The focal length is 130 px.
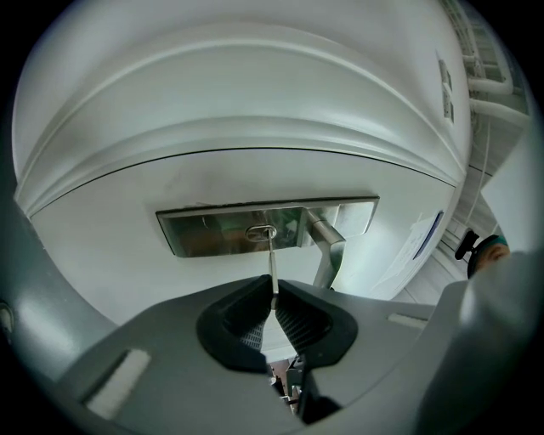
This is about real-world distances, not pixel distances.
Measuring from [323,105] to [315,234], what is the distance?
0.465 feet

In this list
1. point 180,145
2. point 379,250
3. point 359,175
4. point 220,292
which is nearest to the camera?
point 220,292

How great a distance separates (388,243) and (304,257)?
0.914 ft

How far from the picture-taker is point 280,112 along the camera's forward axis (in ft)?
0.32

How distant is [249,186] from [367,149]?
0.16m

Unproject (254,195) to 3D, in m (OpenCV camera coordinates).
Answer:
(-0.020, -0.024, 0.148)

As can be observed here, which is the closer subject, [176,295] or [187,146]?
[187,146]

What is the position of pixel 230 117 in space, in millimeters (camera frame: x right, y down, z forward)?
(-36, -88, 95)

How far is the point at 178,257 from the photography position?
17.2cm

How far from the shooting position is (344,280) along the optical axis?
1.038ft

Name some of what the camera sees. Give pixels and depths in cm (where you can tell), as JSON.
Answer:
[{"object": "lock plate", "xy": [213, 229], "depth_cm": 15.0}, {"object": "thin key", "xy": [272, 259]}, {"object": "keyhole", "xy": [261, 232], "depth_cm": 16.5}]

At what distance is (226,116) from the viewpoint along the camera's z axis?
9.4cm

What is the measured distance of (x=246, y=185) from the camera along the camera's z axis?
140 millimetres

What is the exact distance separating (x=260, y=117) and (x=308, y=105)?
4.7 cm

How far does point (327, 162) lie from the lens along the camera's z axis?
14.4 cm

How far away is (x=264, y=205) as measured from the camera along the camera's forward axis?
15.3cm

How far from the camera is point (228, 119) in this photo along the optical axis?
3.77 inches

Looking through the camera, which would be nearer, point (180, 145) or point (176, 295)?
point (180, 145)
